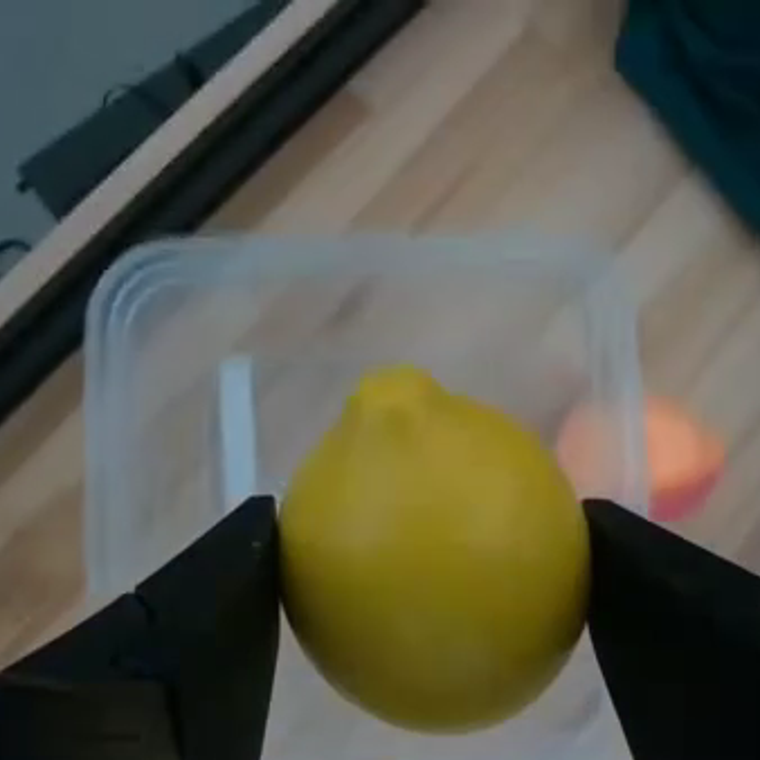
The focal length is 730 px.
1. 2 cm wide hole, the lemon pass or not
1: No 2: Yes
1
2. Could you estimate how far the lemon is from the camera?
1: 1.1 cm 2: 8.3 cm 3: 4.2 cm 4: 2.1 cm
2
